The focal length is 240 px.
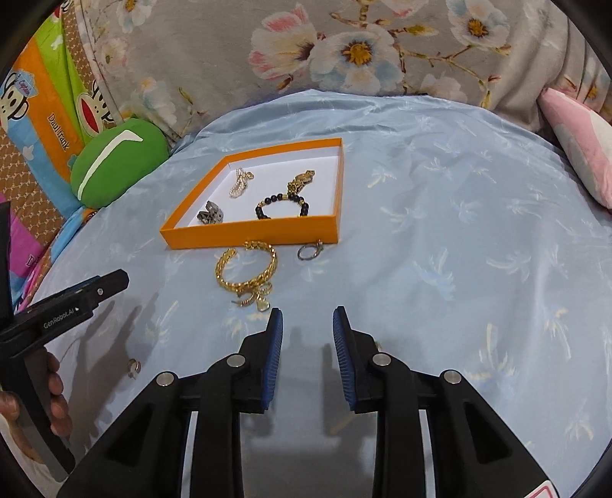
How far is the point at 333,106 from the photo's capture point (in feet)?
1.414

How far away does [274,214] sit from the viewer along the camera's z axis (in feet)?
0.884

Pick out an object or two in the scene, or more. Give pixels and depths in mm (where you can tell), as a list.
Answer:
- black bead bracelet [283, 205]
- gold chain bracelet [246, 270]
- orange tray [252, 231]: 220 mm
- green cushion [118, 161]: 484 mm
- small silver ring [309, 251]
- gold ring [134, 367]

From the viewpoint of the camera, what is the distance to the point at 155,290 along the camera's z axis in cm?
21.7

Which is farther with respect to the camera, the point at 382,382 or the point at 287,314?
the point at 287,314

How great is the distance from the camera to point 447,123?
346mm

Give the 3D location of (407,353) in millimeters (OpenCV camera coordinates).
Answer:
(64, 61, 134)

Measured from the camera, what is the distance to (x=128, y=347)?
168mm

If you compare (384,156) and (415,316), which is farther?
(384,156)

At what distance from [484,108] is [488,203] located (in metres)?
0.414

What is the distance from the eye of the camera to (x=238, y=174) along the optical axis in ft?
1.117

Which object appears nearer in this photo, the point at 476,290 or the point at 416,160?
the point at 476,290

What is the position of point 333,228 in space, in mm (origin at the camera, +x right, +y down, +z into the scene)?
(22, -25, 205)

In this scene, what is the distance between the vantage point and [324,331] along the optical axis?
6.22 inches

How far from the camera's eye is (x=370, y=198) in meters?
0.258

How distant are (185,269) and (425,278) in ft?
0.761

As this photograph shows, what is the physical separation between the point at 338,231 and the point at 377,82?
481 mm
